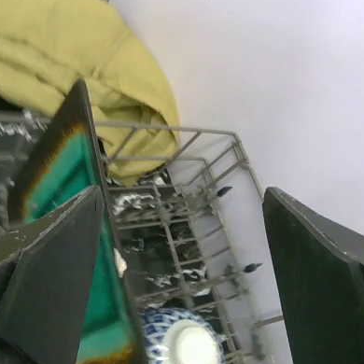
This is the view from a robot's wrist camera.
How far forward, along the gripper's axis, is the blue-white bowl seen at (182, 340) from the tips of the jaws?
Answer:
7 mm.
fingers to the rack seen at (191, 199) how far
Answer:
393 mm.
